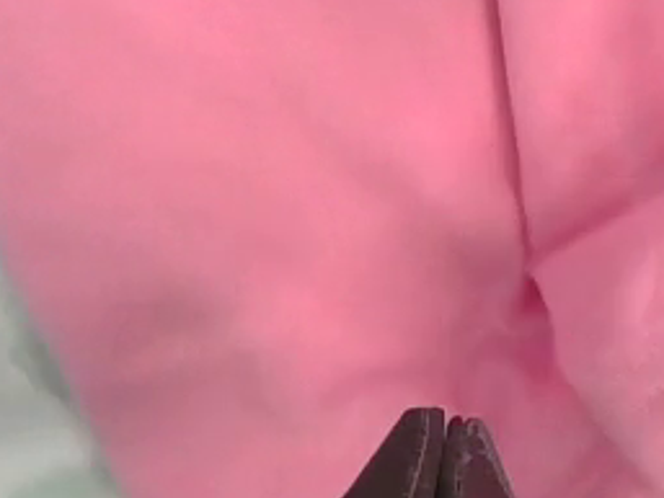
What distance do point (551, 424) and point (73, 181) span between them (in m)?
0.102

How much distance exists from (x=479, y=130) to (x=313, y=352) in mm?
57

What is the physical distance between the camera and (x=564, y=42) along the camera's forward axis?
0.201 meters

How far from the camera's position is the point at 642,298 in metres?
0.168

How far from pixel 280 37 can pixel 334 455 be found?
0.282ft

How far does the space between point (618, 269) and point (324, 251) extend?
61mm

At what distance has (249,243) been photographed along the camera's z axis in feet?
0.655

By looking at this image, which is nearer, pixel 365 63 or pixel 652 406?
pixel 652 406

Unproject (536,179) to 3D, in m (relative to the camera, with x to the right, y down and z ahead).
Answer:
(0.043, -0.015, 0.208)

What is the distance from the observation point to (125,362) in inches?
7.80

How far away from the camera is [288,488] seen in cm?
21.2

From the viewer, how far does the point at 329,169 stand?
201 mm

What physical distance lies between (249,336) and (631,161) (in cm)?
8.9

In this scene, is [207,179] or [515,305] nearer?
[207,179]

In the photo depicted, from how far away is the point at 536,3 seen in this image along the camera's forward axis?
0.197 meters

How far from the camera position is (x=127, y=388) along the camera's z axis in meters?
0.200

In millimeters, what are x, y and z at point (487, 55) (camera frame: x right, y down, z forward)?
(32, -40, 205)

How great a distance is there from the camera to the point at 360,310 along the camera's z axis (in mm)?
210

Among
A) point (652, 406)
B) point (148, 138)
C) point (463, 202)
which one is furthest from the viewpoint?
point (463, 202)

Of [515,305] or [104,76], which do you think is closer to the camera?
[104,76]

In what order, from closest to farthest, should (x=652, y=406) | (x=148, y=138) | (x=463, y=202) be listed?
(x=652, y=406), (x=148, y=138), (x=463, y=202)

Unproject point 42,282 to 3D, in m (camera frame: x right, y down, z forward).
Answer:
(-0.050, 0.006, 0.189)

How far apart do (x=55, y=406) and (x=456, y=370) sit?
8.0 cm
